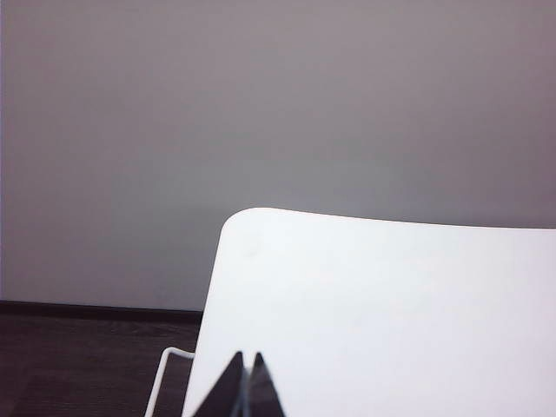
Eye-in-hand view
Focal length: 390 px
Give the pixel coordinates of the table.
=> (390, 304)
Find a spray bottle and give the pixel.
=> I can't find the spray bottle in this picture.
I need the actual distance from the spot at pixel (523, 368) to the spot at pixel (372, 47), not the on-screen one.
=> That's roughly 0.530m.
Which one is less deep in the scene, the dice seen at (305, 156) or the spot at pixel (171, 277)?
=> This photo doesn't show any dice.
